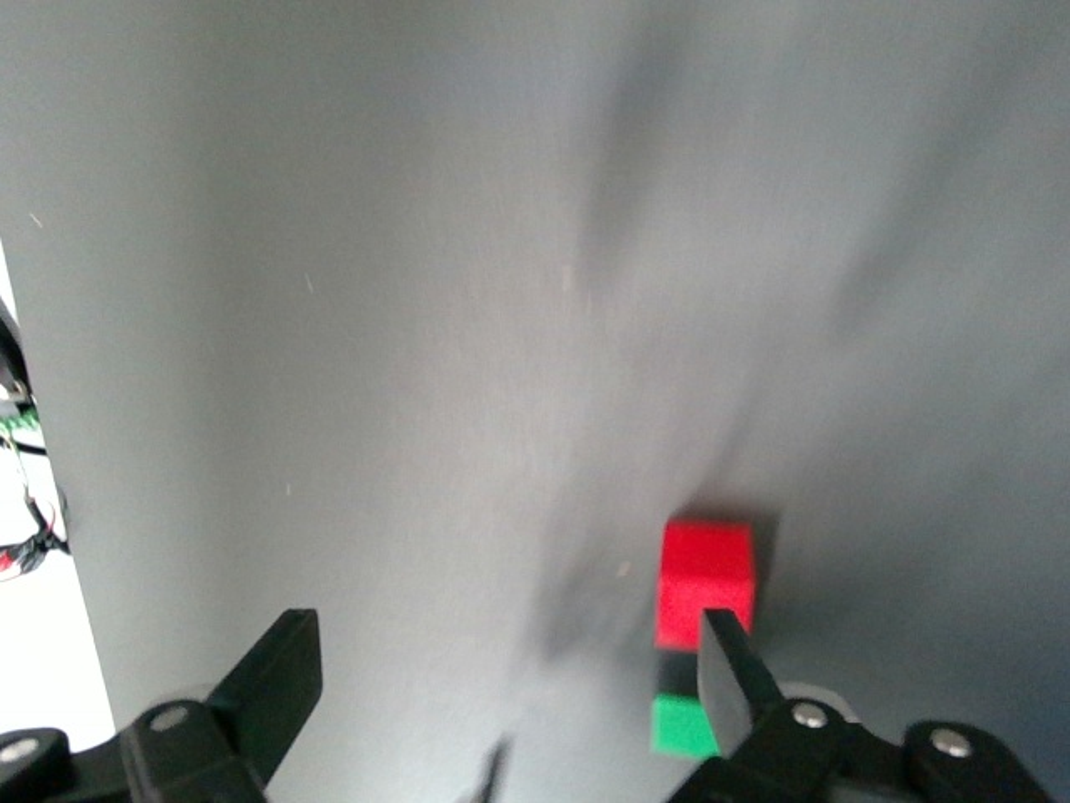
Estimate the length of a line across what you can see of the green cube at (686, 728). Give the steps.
True size ~ 2.5 cm
Opposite edges: (686, 696), (686, 756)
Size in pixels = 756 - 696 = 60 px
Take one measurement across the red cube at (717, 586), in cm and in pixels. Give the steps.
True size ~ 3.3 cm
Opposite edges: (657, 584), (754, 588)
Size in pixels = sqrt((754 - 657)**2 + (588 - 584)**2) = 97 px
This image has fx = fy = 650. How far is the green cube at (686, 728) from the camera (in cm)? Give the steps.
Depth = focal length * true size / size in pixels = 650 * 2.5 / 60 = 27.1 cm
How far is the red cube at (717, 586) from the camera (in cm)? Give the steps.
Depth = focal length * true size / size in pixels = 650 * 3.3 / 97 = 22.1 cm
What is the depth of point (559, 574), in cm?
29.3
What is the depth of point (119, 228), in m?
0.263
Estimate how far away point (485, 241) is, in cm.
23.4
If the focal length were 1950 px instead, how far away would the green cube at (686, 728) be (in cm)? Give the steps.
Depth = focal length * true size / size in pixels = 1950 * 2.5 / 60 = 81.2 cm
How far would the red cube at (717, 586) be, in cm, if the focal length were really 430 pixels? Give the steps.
Depth = focal length * true size / size in pixels = 430 * 3.3 / 97 = 14.6 cm
